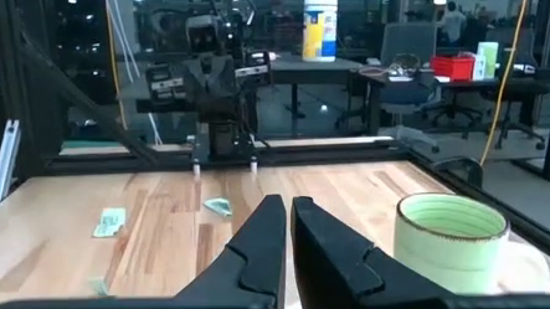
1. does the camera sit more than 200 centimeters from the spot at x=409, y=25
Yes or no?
yes
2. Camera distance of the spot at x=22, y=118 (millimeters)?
668 millimeters
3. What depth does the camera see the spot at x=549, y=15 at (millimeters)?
3807 millimeters
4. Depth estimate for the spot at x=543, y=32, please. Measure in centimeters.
384.2 centimeters
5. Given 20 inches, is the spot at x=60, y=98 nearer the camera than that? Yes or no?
no
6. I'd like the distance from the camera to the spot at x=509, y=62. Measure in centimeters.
269.4 centimeters
